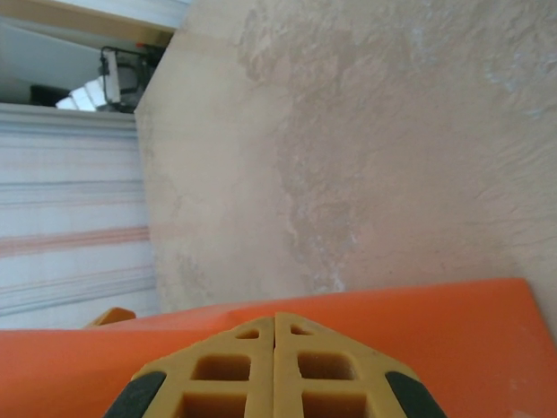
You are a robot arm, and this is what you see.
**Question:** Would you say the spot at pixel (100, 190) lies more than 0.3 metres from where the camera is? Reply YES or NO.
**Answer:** YES.

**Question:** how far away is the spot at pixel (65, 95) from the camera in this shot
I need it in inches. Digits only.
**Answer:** 120.9

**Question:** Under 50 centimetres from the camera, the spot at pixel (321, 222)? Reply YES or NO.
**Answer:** YES.

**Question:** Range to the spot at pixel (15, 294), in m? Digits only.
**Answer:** 0.622

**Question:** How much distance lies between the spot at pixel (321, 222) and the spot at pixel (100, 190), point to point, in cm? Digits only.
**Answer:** 60.3

